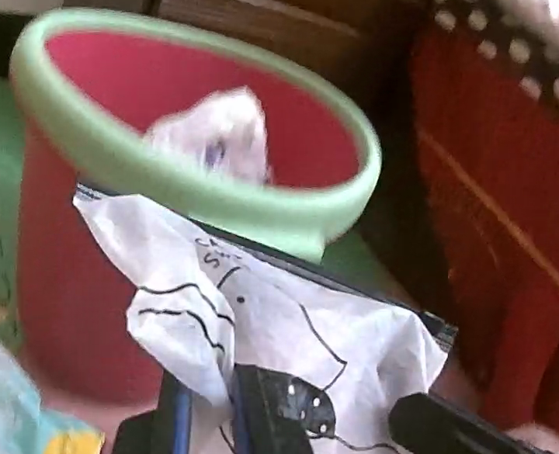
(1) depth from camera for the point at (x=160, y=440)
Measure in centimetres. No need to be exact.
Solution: I'd say 9 cm.
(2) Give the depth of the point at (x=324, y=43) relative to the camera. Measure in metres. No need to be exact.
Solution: Approximately 0.58 m.
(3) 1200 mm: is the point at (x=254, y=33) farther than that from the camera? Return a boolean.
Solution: false
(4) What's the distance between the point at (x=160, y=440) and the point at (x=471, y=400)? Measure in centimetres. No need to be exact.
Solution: roughly 62 cm
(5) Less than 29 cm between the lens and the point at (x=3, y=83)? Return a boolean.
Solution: false
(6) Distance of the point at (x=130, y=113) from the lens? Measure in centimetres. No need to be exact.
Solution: I'd say 40 cm.
